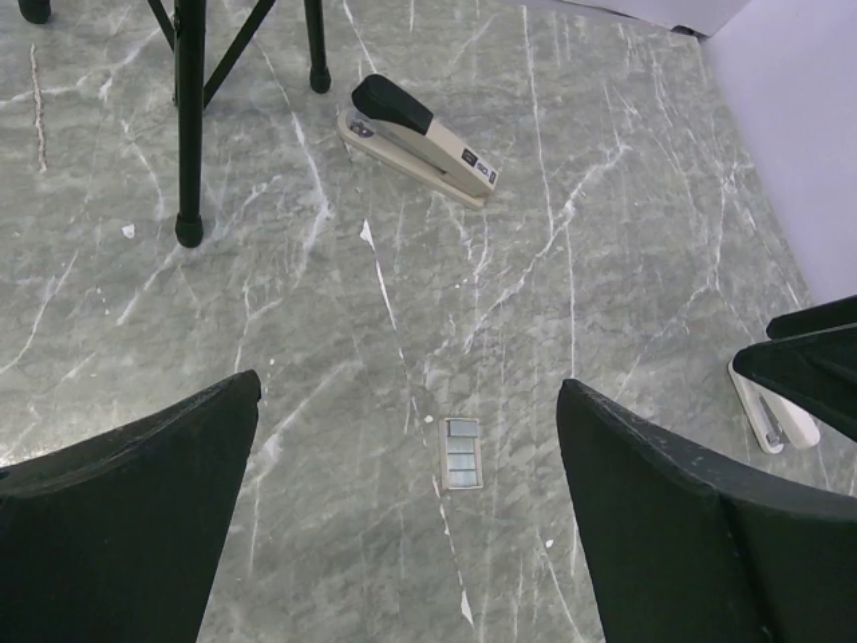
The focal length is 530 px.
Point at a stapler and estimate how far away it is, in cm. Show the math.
Pixel: (388, 123)
Edge pixels: (352, 101), (496, 184)
Size in the image = sqrt((496 - 352)^2 + (184 - 101)^2) = 166 px
Physical size: about 14.3 cm
Distance = focal length * physical size / size in the image = 530 * 14.3 / 166 = 45.7 cm
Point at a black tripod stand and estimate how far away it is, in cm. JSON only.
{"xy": [185, 32], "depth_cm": 26.1}
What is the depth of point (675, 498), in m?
0.076
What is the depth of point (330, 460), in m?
0.375
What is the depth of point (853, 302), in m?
0.315
